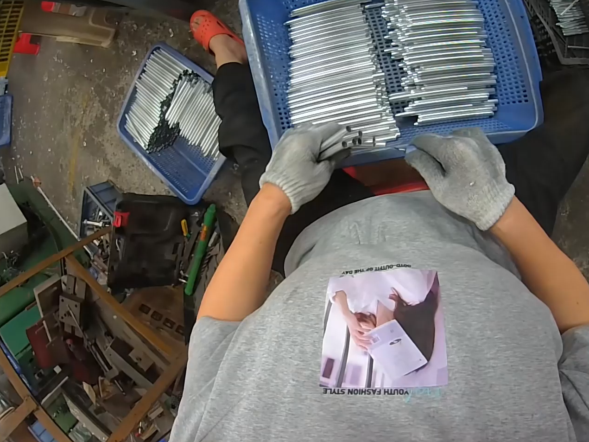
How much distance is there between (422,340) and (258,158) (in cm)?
35.5

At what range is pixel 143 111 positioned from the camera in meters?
0.777

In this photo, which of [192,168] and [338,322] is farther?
[192,168]

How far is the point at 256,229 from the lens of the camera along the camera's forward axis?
332 mm

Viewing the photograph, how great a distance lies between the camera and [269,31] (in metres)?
0.424

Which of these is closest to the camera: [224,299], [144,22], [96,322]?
[224,299]

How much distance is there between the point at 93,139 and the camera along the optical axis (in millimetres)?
1039

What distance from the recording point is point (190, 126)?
763 millimetres

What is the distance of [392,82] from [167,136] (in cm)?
73.9

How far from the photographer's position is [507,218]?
0.720 feet

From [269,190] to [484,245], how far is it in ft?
0.858

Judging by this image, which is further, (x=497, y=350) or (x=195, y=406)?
(x=195, y=406)

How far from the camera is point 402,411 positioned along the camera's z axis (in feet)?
0.493

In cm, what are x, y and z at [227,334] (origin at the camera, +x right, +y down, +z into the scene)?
(-7.6, 12.5, 29.3)

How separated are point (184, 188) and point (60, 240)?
113.2 cm

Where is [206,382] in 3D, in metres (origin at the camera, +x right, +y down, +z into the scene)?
(-0.087, 0.153, 0.233)

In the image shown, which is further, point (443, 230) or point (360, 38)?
point (360, 38)

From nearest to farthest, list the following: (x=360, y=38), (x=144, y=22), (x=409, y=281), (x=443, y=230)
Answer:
(x=409, y=281) → (x=443, y=230) → (x=360, y=38) → (x=144, y=22)

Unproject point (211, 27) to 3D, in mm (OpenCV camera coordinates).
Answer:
(-243, -547, 647)

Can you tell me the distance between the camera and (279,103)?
0.430m

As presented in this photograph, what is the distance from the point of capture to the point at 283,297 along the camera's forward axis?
0.827ft

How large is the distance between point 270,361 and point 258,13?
0.504 metres

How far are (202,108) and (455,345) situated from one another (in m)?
0.795
